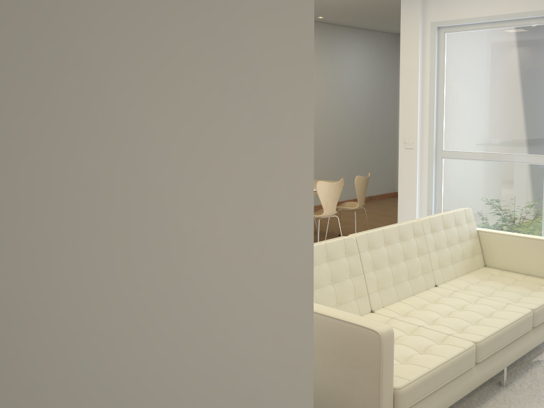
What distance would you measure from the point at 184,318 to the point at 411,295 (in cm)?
423

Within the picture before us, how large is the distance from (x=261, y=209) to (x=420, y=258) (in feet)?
14.3

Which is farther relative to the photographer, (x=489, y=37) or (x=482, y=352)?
(x=489, y=37)

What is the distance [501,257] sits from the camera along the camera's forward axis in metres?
4.94

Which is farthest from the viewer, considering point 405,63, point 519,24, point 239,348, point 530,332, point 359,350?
point 405,63

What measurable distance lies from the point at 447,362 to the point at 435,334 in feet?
1.19

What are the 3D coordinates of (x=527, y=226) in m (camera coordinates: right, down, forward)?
(2.64, 0.23, 6.29)

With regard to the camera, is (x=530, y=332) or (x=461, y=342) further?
(x=530, y=332)

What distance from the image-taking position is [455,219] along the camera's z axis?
4866mm

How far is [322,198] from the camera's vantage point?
734cm

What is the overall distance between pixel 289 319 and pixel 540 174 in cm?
649

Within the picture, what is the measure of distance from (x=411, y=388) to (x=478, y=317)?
110 centimetres

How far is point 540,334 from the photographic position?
13.5 feet

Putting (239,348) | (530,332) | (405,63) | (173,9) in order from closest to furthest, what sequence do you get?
(173,9) → (239,348) → (530,332) → (405,63)

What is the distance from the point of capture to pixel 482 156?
655 centimetres

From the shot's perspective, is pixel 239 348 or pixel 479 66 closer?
pixel 239 348

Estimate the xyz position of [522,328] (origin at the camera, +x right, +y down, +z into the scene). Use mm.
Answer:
(1578, 784, 3872)

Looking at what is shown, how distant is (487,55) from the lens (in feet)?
20.9

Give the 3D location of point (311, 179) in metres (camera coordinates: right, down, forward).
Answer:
(0.02, -0.01, 0.25)

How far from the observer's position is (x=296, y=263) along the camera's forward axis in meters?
0.25

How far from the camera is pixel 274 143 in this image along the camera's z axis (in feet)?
0.77

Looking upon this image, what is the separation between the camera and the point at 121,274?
0.19 metres

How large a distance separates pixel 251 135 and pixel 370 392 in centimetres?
285
